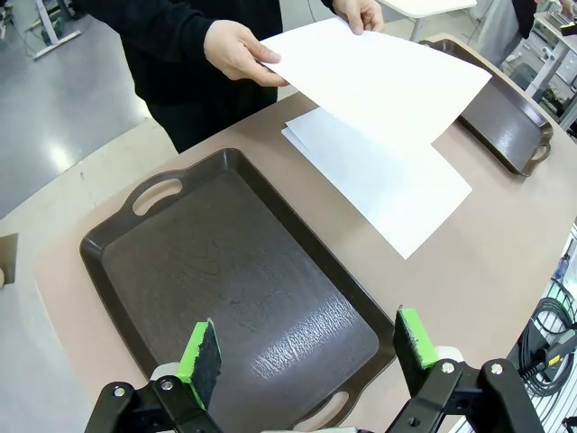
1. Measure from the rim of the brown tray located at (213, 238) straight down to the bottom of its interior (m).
0.018
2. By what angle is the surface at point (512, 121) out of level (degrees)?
0
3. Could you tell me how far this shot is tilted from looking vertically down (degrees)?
24
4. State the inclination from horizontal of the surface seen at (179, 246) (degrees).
1
